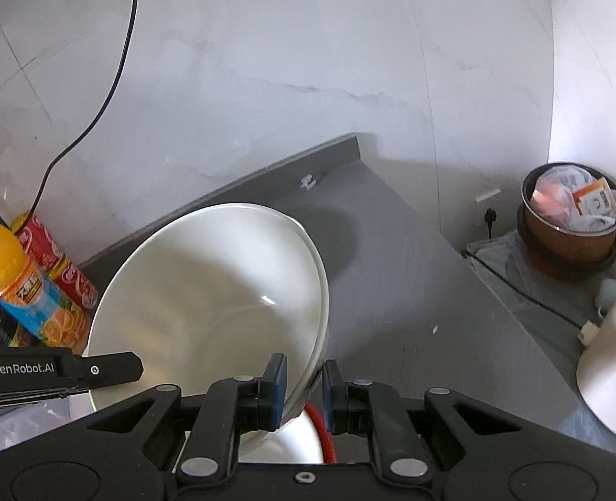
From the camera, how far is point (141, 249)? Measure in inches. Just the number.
7.9
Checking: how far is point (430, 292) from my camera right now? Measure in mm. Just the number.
373
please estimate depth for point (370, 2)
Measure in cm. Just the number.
45.3
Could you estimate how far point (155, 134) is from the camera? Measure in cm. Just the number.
47.9
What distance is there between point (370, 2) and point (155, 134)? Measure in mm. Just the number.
390
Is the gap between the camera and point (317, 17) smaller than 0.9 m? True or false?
true
